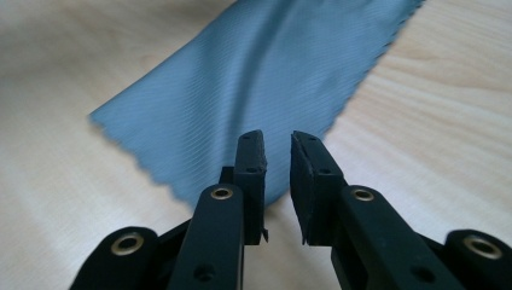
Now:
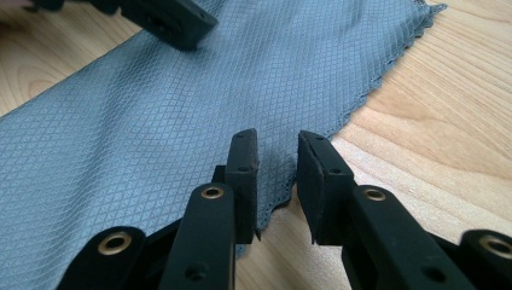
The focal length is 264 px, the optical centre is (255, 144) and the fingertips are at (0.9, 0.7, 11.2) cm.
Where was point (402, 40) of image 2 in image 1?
[407, 8]
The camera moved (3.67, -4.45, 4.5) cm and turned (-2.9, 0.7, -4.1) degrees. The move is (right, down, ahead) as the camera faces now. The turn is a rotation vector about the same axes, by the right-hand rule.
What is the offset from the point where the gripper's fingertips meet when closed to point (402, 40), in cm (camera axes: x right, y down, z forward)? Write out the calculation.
Same point in image 1: (407, 8)
Lens distortion: small
Corrected for the turn = (407, 8) rotated by (2.9, -0.7, 4.1) degrees = (417, 3)
Disparity in y = 3 - 40 = -37 px
Pixels from centre = 3 - 144 = -141 px
Depth = (focal length * move down - pixels from centre * move ahead) / disparity = (264 * (-4.45) - (-141) * 4.5) / (-37) = (-1174.8 - (-634.5)) / (-37) = -540.3 / (-37) = 14.6 cm
Right of the camera ≈ 8.3 cm
Down from the camera ≈ -5.8 cm
From the fingertips = (right, down, depth) - fingertips = (8.3, -5.8, 14.6) - (0.9, 0.7, 11.2) = (7.4, -6.5, 3.4) cm
Between the fingers? no
